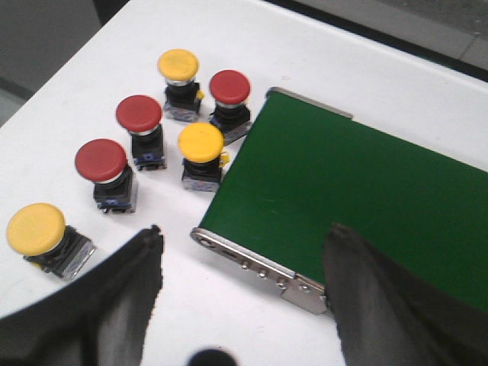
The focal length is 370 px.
Input: Measuring x from the photo's centre, increasing to the left, is the large red button near x=138, y=113's horizontal error negative or positive?
Output: Positive.
Input: Suppose the image were accidentally flipped horizontally. Would the yellow button near x=36, y=228 then show up to the left or right of the large red button near x=138, y=113?
Output: Right.
